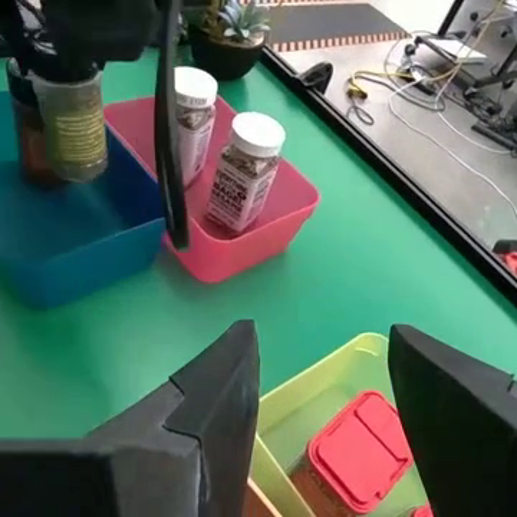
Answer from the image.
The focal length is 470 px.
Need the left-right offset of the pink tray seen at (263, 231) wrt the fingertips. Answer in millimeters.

27 mm left to line up with the pink tray seen at (263, 231).

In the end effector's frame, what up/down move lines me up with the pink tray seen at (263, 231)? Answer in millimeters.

The TCP, moving up or down in the end effector's frame to center on the pink tray seen at (263, 231), needs to go 56 mm down.

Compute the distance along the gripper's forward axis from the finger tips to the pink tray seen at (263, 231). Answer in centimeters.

26.8 cm in the pointing direction.

